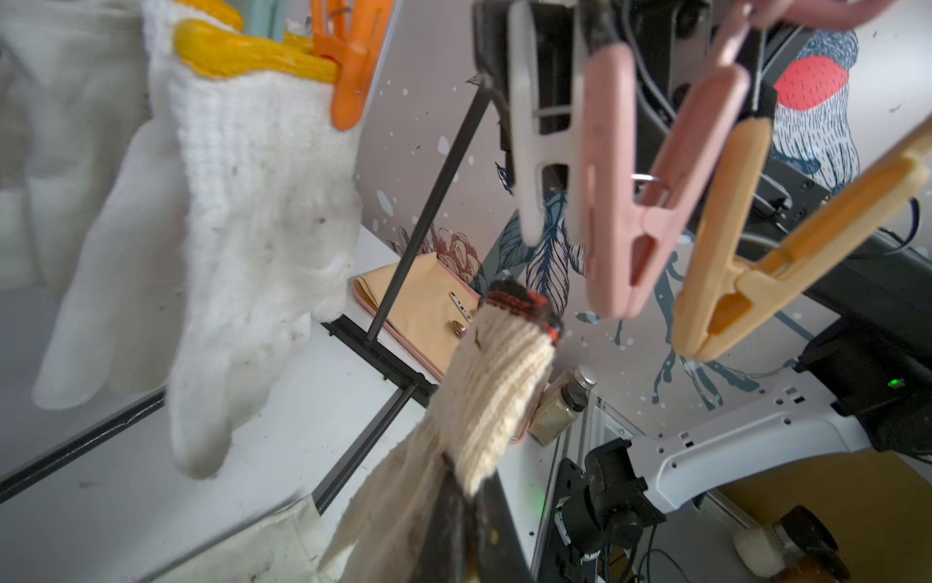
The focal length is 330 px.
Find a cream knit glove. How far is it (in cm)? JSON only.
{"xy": [270, 162], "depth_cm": 11.4}
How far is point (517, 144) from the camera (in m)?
0.090
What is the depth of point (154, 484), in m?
0.288
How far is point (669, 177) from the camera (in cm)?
8.2
